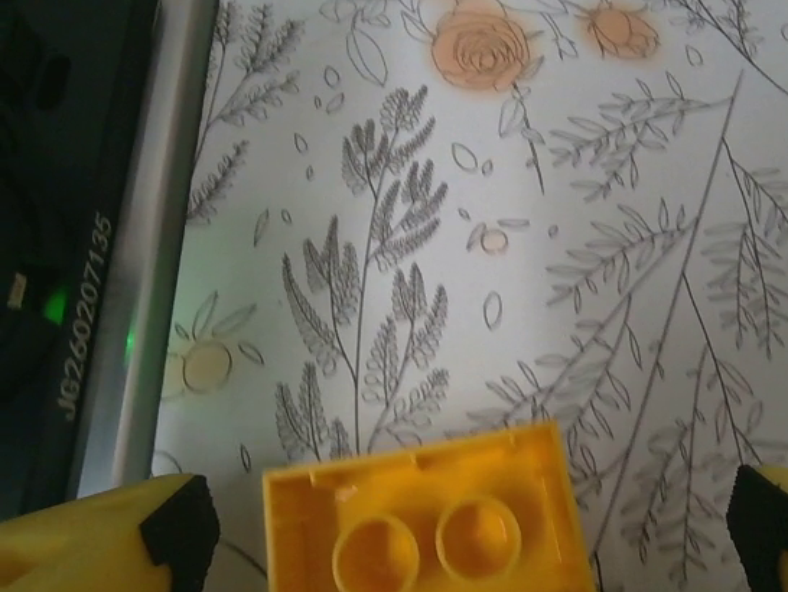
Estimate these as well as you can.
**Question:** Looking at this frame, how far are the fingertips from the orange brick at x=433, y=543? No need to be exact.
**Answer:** 1 centimetre

